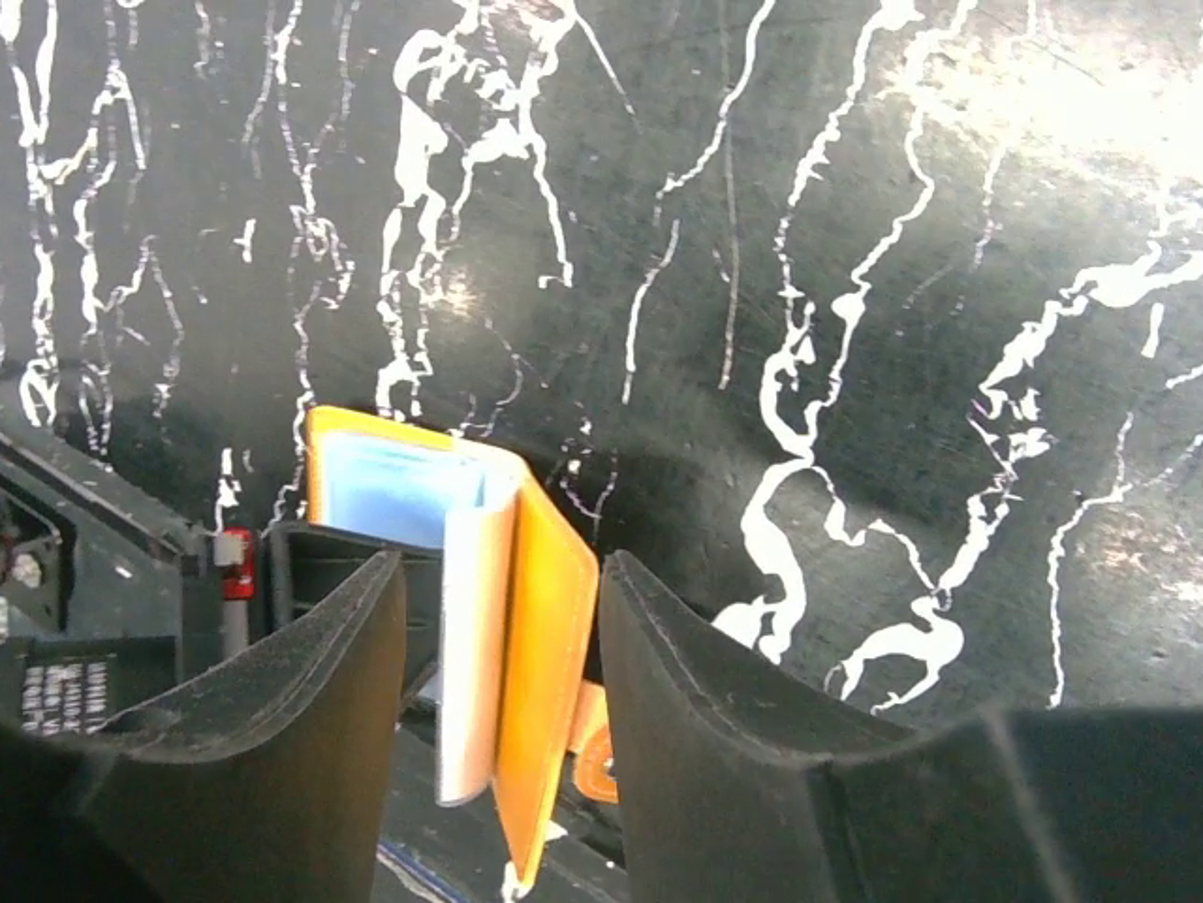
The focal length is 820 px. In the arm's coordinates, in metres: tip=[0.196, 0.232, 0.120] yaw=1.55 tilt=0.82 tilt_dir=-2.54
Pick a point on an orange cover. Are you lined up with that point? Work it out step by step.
Orange cover: at (557, 563)
Where the gripper would land if it went straight down: (694, 449)
Error right in the picture: about -0.021 m
Error up in the picture: about -0.023 m
Picture right, in the arm's axes = (cos(yaw), sin(yaw)) = (cos(1.55), sin(1.55)) = (0.021, 1.000)
Picture up, in the arm's axes = (-sin(yaw), cos(yaw)) = (-1.000, 0.021)
Move = error right * picture right + error up * picture up = -0.021 * (0.021, 1.000) + (-0.023) * (-1.000, 0.021) = (0.023, -0.021) m
Goal = tip + move = (0.196, 0.232) + (0.023, -0.021) = (0.219, 0.211) m
Length of the move = sqrt(0.023^2 + (-0.021)^2) = 0.031 m
Lined up (within 0.02 m)? 0.031 >= 0.02, so no
